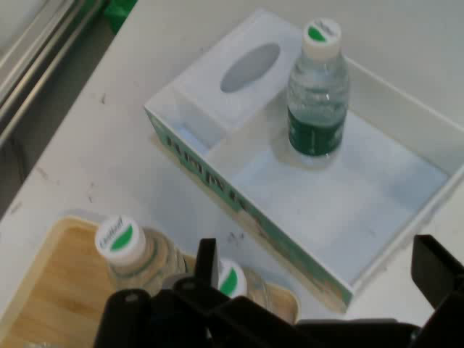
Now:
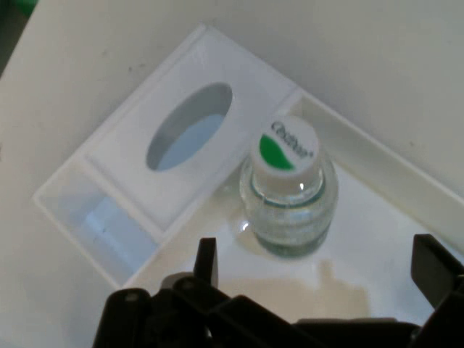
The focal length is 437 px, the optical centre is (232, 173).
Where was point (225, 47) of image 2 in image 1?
[277, 21]
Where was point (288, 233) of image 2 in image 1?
[317, 111]
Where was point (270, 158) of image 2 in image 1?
[313, 36]
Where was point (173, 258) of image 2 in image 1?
[234, 153]
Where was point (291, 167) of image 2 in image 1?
[325, 40]
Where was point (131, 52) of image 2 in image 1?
[204, 37]
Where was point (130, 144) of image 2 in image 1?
[210, 76]
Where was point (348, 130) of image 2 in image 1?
[358, 72]
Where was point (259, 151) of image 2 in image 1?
[307, 33]
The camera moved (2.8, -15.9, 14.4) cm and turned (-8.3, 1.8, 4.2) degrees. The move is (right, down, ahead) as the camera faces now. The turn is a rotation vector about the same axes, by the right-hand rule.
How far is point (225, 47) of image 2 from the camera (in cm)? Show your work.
Match in image 1: (277, 21)
Lens distortion: small
With the camera's turn undone = (277, 21) rotated by (8.3, -1.8, -4.2) degrees = (251, -56)
Shift in y = -56 − 47 = -103 px
Pixels from centre = -56 − 173 = -229 px
Depth = (focal length × move down − pixels from centre × move ahead) ÷ shift = (437 × (-15.9) − (-229) × 14.4) ÷ (-103) = (-6948.3 − (-3297.6)) ÷ (-103) = -3650.7 ÷ (-103) = 35.4 cm
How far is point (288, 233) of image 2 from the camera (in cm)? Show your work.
Match in image 1: (317, 111)
Lens distortion: small
With the camera's turn undone = (317, 111) rotated by (8.3, -1.8, -4.2) degrees = (298, 39)
Shift in y = 39 − 233 = -194 px
Pixels from centre = 39 − 173 = -134 px
Depth = (focal length × move down − pixels from centre × move ahead) ÷ shift = (437 × (-15.9) − (-134) × 14.4) ÷ (-194) = (-6948.3 − (-1929.6)) ÷ (-194) = -5018.7 ÷ (-194) = 25.9 cm
